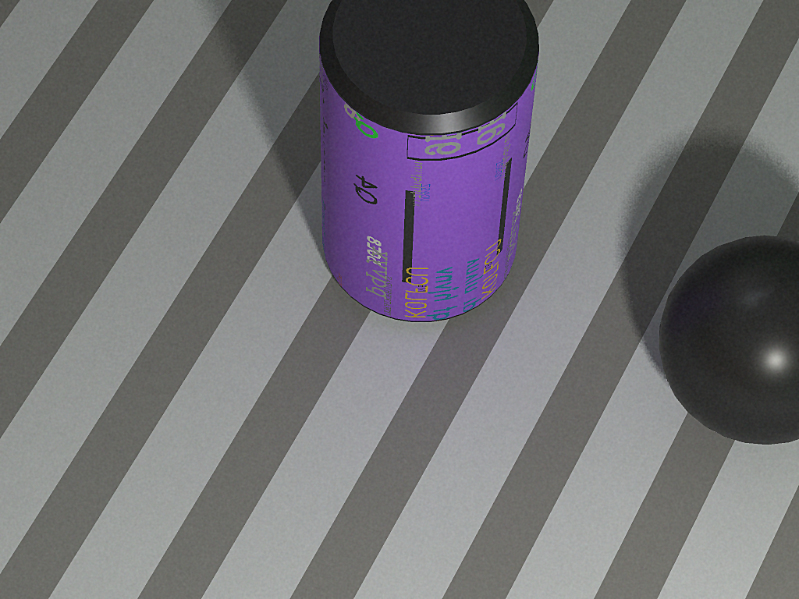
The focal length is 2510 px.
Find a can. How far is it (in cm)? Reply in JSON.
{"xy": [424, 149], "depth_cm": 74.3}
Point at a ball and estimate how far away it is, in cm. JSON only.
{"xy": [737, 340], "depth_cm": 77.0}
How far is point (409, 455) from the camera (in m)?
0.816
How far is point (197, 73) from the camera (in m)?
0.888
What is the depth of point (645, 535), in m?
0.803
